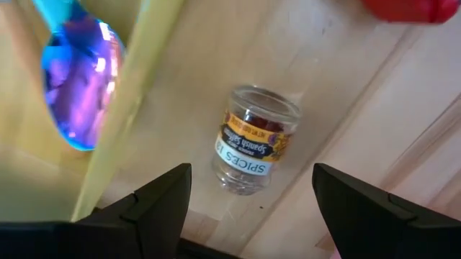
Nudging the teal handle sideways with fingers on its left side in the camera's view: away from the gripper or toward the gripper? toward the gripper
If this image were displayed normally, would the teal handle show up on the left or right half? left
